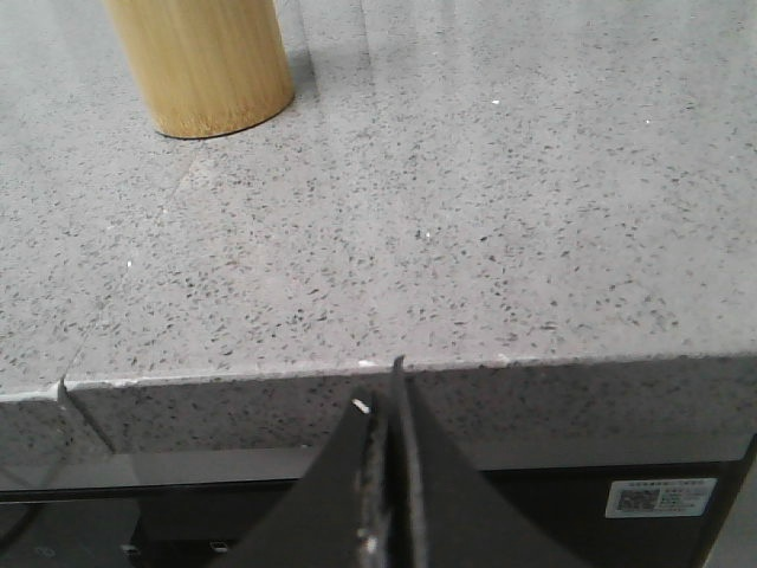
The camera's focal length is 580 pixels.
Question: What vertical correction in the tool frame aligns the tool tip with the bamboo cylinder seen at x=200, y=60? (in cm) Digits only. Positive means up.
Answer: 7

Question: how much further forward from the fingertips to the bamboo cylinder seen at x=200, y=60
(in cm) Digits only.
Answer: 20

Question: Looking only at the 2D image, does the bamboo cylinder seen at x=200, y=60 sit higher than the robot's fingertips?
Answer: yes

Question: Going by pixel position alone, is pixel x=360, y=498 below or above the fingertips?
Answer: below

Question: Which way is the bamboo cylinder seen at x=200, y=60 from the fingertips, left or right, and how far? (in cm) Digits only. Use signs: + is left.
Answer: 9

